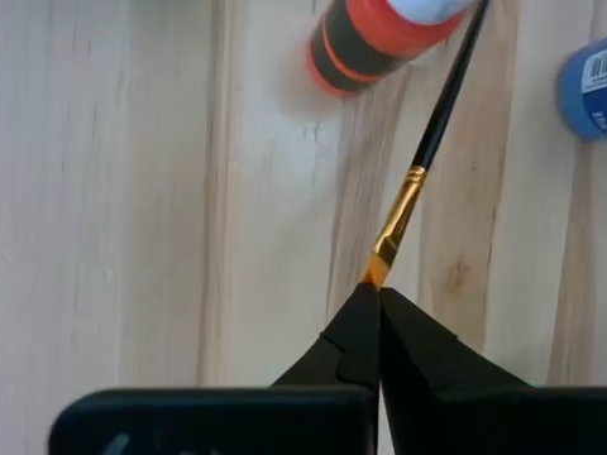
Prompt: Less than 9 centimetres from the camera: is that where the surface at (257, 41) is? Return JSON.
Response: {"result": false}

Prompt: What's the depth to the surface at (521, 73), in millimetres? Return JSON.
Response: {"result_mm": 198}

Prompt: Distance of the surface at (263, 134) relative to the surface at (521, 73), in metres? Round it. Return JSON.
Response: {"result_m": 0.13}

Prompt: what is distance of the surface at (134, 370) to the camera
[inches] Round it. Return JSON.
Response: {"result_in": 7}

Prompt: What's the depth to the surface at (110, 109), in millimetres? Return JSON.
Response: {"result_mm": 167}

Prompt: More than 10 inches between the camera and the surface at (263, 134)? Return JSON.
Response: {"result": false}

